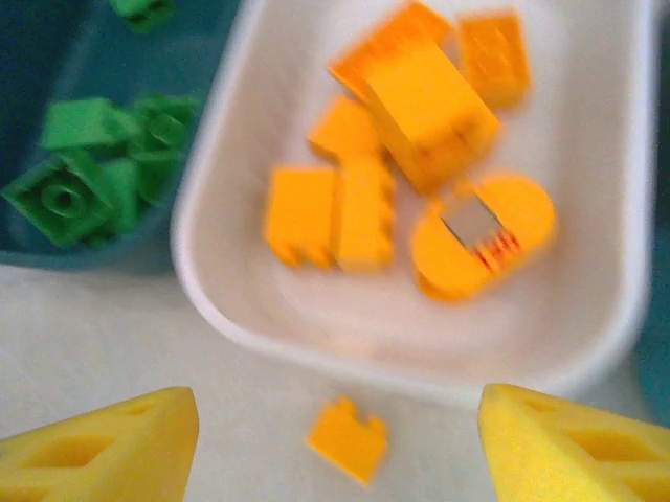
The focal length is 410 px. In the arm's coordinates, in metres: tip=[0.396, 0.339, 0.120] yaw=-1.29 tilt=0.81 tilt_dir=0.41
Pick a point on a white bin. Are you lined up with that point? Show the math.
White bin: at (209, 272)
Spot straight below the gripper: (368, 402)
Error right in the image ≈ -0.056 m
Error up in the image ≈ 0.050 m
Image right, in the arm's axes = (cos(yaw), sin(yaw)) = (cos(-1.29), sin(-1.29)) = (0.277, -0.961)
Image up, in the arm's axes = (-sin(yaw), cos(yaw)) = (0.961, 0.277)
Move = error right × image right + error up × image up = -0.056 × (0.277, -0.961) + 0.050 × (0.961, 0.277) = (0.033, 0.068) m
Goal = tip + move = (0.396, 0.339) + (0.033, 0.068) = (0.429, 0.407) m
Distance to move = √(0.033² + 0.068²) = 0.076 m
Lined up (within 0.02 m)? 0.076 ≥ 0.02, so no
